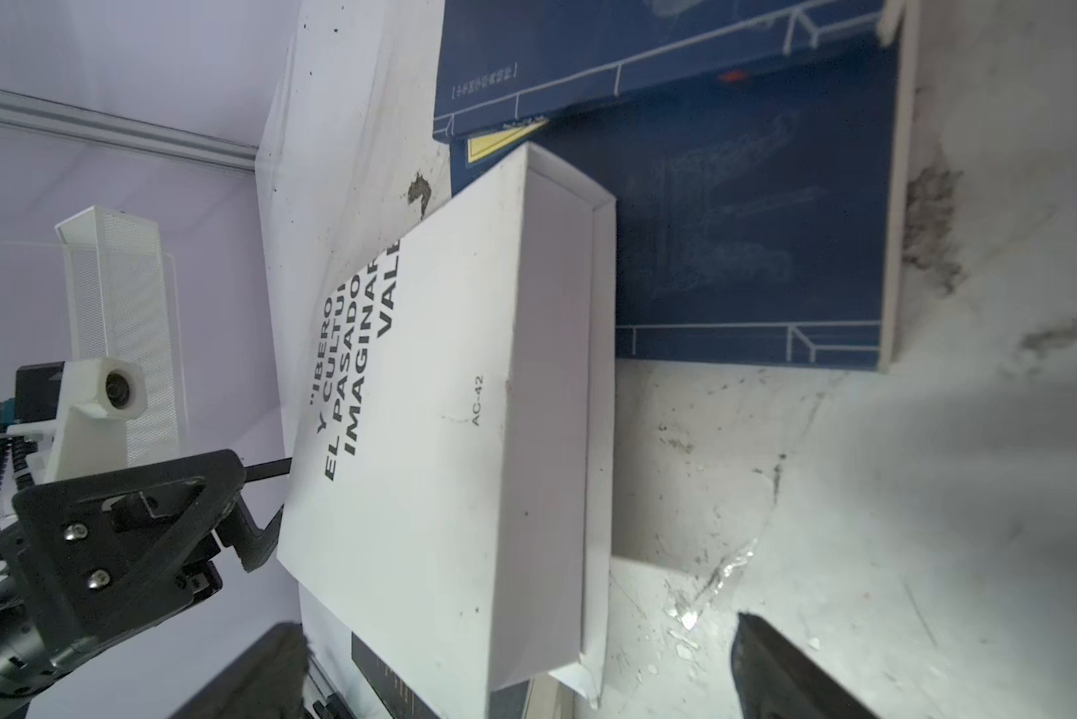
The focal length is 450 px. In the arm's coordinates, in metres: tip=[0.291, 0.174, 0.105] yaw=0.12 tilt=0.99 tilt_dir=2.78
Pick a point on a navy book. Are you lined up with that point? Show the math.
Navy book: pixel (535, 59)
Going straight down, the gripper lands at: (717, 538)
Gap right in the image ≈ -0.057 m
Gap up in the image ≈ 0.157 m
Image right, in the arm's axes = (cos(yaw), sin(yaw)) = (cos(0.12), sin(0.12)) = (0.993, 0.120)
Image up, in the arm's axes = (-sin(yaw), cos(yaw)) = (-0.120, 0.993)
Move = gap right × image right + gap up × image up = -0.057 × (0.993, 0.120) + 0.157 × (-0.120, 0.993) = (-0.075, 0.149) m
Target = tip + move = (0.291, 0.174) + (-0.075, 0.149) = (0.216, 0.323) m
Distance to move = √((-0.075)² + 0.149²) = 0.167 m
Lined up (within 0.02 m)? 0.167 ≥ 0.02, so no
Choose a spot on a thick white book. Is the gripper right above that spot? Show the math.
Thick white book: pixel (451, 499)
Going straight down, the gripper lands at: (717, 538)
Gap right in the image ≈ -0.044 m
Gap up in the image ≈ 0.015 m
Image right, in the arm's axes = (cos(yaw), sin(yaw)) = (cos(0.12), sin(0.12)) = (0.993, 0.120)
Image up, in the arm's axes = (-sin(yaw), cos(yaw)) = (-0.120, 0.993)
Move = gap right × image right + gap up × image up = -0.044 × (0.993, 0.120) + 0.015 × (-0.120, 0.993) = (-0.045, 0.010) m
Target = tip + move = (0.291, 0.174) + (-0.045, 0.010) = (0.246, 0.184) m
Distance to move = √((-0.045)² + 0.010²) = 0.046 m
Lined up (within 0.02 m)? 0.046 ≥ 0.02, so no
